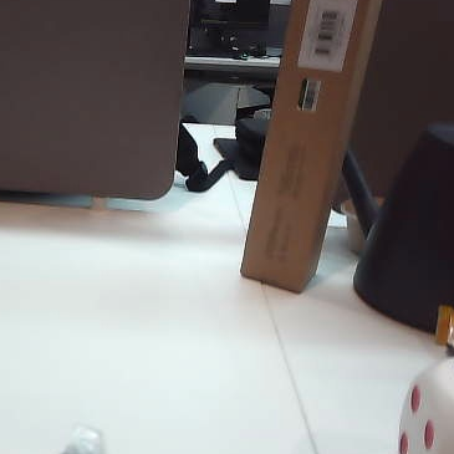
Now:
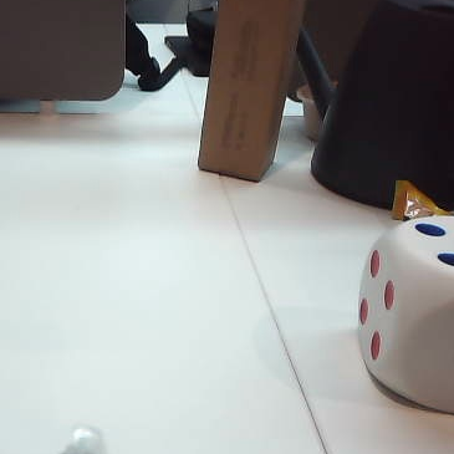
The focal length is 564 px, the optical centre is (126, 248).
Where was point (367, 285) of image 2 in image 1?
[407, 419]
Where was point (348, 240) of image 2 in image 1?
[390, 363]
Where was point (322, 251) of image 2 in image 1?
[363, 373]
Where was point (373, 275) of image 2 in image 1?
[414, 410]
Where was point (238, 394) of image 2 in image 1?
out of view
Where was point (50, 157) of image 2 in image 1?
[98, 253]
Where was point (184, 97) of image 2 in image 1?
[230, 200]
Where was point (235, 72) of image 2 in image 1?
[281, 189]
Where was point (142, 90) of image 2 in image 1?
[189, 190]
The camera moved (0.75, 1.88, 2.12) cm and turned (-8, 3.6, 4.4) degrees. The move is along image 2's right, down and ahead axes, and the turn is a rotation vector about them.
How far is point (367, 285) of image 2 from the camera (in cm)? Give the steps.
Match in image 1: (407, 419)
Lens distortion: small
Corrected for the turn = (407, 419) rotated by (8, -3.6, -4.4) degrees = (365, 313)
Shift in y = 313 - 285 = 28 px
Pixels from centre = 313 - 248 = 65 px
Depth = (focal length × move down - pixels from centre × move ahead) / shift = (564 × 1.88 - 65 × 2.12) / 28 = (1060.32 - 137.8) / 28 = 922.52 / 28 = 32.9 cm
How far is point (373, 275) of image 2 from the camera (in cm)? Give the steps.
Match in image 1: (414, 410)
Lens distortion: small
Corrected for the turn = (414, 410) rotated by (8, -3.6, -4.4) degrees = (372, 304)
Shift in y = 304 - 275 = 29 px
Pixels from centre = 304 - 248 = 56 px
Depth = (focal length × move down - pixels from centre × move ahead) / shift = (564 × 1.88 - 56 × 2.12) / 29 = (1060.32 - 118.72) / 29 = 941.6 / 29 = 32.5 cm
